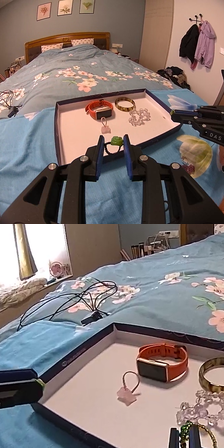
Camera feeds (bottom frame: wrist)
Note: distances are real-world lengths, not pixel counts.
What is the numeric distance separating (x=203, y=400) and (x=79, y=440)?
139 millimetres

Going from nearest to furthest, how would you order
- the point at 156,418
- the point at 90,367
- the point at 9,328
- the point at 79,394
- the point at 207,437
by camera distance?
the point at 207,437
the point at 156,418
the point at 79,394
the point at 90,367
the point at 9,328

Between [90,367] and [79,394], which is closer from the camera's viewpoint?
[79,394]

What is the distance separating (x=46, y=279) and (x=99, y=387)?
236.1 cm

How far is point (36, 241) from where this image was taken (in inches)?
96.25

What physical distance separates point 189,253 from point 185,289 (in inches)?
39.70

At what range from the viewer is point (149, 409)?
0.771 ft

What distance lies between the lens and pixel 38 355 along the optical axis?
1.338 feet

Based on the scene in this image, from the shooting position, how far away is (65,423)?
8.38 inches

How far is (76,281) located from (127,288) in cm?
36.1

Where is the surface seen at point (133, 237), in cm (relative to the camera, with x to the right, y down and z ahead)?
(20.0, -127.2, 278.7)

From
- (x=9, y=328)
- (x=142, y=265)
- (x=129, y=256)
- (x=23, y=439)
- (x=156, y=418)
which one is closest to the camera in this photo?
(x=156, y=418)

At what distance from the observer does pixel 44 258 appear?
2.60 meters

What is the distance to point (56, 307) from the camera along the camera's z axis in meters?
0.95

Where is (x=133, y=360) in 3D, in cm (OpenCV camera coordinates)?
(3.0, 3.5, 32.4)

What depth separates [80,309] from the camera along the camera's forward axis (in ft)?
2.90

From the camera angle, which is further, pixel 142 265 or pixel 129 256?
pixel 129 256

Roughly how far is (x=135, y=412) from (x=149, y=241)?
2.71 meters

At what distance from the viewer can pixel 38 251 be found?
8.226ft

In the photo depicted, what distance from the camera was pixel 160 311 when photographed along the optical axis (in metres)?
0.58

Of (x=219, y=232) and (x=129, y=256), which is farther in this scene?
(x=129, y=256)

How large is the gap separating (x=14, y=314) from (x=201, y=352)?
2179mm

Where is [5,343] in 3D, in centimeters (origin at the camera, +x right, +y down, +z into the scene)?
(-25.9, 0.7, 51.0)
